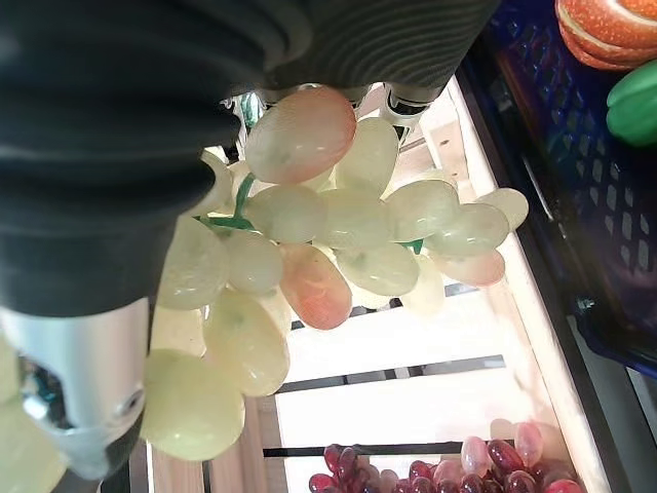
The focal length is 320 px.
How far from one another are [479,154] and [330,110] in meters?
0.187

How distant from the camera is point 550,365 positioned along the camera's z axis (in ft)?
0.701

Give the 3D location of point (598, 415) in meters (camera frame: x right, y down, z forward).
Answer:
(0.178, 0.097, 0.203)

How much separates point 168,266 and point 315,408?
387 mm

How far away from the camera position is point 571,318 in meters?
0.220

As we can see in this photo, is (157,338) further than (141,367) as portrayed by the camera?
Yes

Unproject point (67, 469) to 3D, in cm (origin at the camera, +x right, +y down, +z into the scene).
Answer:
(-5.8, 4.9, 7.6)

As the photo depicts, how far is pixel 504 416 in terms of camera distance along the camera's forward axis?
1.028ft

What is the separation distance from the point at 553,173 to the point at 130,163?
33.6 centimetres

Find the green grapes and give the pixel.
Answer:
[330,225]

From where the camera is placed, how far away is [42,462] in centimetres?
7.6

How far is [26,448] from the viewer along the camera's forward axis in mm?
76

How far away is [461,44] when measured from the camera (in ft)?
0.267

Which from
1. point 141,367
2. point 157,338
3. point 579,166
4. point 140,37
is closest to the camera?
point 140,37

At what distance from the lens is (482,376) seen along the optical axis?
32.8 cm

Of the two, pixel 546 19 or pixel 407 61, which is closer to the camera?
pixel 407 61

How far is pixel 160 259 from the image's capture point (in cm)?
6.1

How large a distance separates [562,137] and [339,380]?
1.128ft
